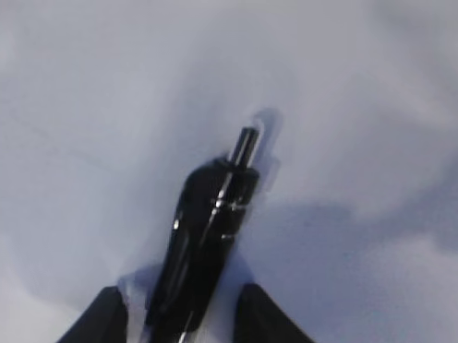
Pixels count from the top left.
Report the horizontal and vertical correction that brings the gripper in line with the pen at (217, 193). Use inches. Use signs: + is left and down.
(-0.3, -1.4)

